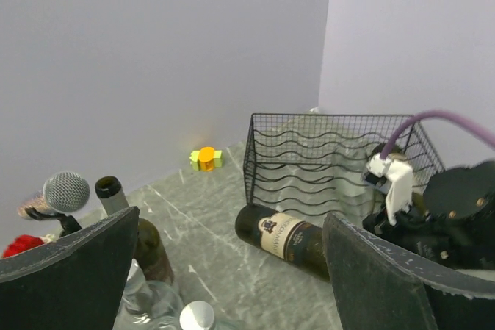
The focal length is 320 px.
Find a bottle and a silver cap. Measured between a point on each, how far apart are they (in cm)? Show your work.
Bottle: pixel (272, 231), depth ≈ 51.6 cm
Silver cap: pixel (197, 319), depth ≈ 29.2 cm
Gap in the image plane ≈ 10.1 cm
Depth gap = 51.6 - 29.2 = 22.4 cm
Straight-line distance = √(gap in the image plane² + depth gap²) = √(10.1² + 22.4²) = 24.6 cm
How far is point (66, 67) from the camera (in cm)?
57.3
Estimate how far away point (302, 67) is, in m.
0.928
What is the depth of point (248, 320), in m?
0.531
